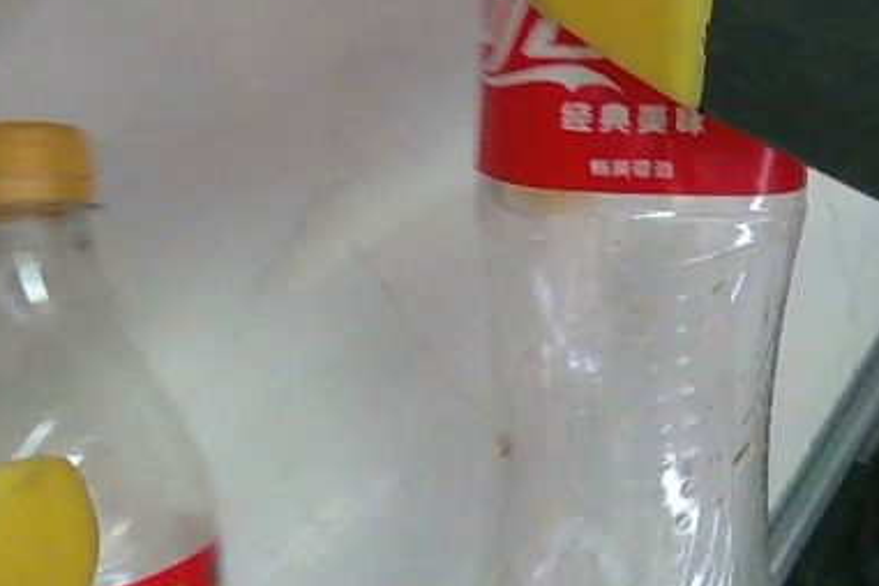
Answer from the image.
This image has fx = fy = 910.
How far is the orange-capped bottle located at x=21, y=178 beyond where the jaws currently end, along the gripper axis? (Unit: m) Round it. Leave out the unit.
0.09

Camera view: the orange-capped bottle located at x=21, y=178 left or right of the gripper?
left

